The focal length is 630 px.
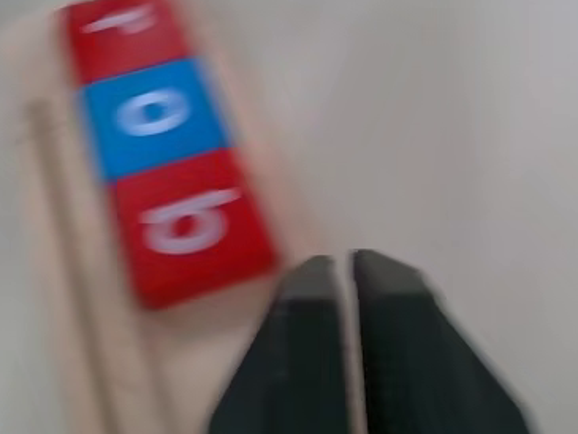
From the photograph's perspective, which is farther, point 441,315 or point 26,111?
point 26,111

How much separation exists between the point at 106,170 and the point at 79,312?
3.1 cm

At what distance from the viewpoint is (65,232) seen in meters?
0.14

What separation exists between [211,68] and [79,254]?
5.9 centimetres

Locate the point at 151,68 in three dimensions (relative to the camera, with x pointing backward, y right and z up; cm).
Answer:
(-15.0, -3.3, 3.5)

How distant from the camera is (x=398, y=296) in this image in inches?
3.01

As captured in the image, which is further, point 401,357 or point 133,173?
point 133,173

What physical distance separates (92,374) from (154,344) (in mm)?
13

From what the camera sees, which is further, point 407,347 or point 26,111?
point 26,111

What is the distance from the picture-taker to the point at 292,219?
13.7cm

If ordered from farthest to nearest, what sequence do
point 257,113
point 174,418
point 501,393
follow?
point 257,113, point 174,418, point 501,393

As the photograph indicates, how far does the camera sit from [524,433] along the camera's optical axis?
6.5 centimetres

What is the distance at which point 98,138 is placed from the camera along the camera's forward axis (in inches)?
5.53

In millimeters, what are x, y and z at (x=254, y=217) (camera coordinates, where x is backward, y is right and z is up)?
(-128, -7, 0)

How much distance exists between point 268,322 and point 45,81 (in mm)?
113

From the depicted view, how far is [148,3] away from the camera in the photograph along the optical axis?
0.16 meters

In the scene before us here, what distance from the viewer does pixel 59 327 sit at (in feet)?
0.42

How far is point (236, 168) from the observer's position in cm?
13.4

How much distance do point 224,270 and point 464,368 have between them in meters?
0.06

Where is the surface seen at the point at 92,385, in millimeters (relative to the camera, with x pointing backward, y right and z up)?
(-120, -37, -32)

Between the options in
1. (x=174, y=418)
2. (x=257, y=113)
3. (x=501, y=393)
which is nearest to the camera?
(x=501, y=393)

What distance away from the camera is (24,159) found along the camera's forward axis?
0.15 metres

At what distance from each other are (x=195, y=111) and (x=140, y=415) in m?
0.07
